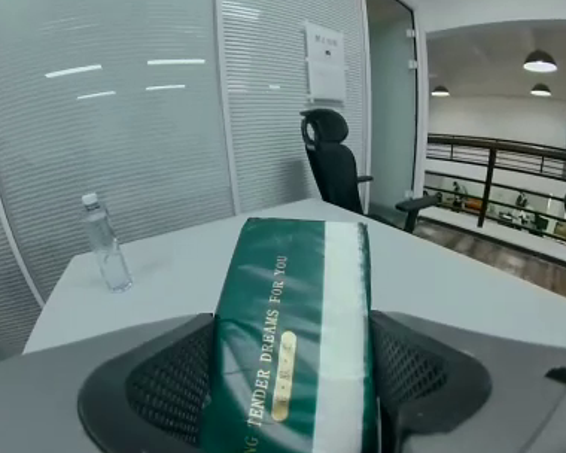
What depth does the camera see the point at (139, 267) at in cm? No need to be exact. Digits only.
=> 56
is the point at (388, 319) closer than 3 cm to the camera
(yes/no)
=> no
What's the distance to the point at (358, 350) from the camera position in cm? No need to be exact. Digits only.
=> 7
